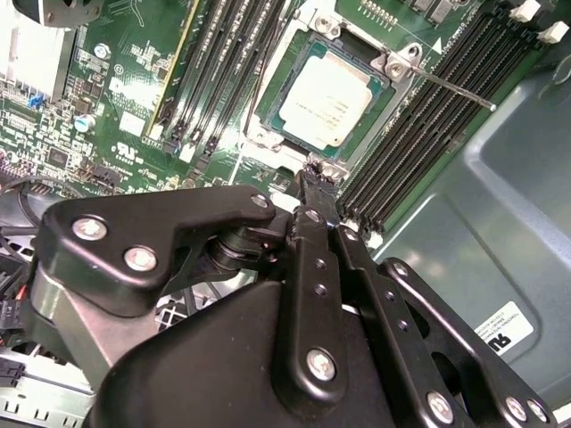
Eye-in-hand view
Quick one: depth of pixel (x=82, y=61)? 19.5 cm
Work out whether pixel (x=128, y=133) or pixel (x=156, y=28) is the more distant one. Pixel (x=128, y=133)
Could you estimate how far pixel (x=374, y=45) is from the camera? 18.1 cm
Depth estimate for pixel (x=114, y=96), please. 20.5 cm
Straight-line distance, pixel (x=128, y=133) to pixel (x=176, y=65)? 6.9 cm
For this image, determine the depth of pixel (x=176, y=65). 16.8 cm
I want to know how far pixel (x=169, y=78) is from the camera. 16.9 cm
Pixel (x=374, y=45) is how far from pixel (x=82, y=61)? 16.0 cm
